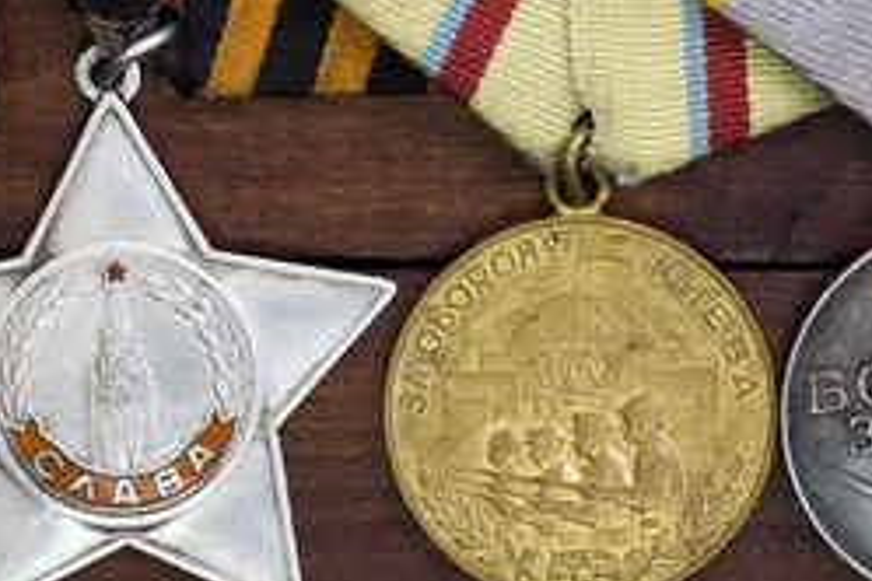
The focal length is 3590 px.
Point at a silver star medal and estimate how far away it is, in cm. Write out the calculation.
Location: (124, 379)
Opposite edges: (89, 57), (152, 554)
Apparent span = √((152 - 89)² + (554 - 57)²) = 501 px
Physical span ≈ 4.1 cm
Depth = focal length × physical span / apparent span = 3590 × 4.1 / 501 = 29.4 cm
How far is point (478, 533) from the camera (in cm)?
29.4
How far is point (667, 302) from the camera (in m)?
0.294
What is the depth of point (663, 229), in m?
0.296
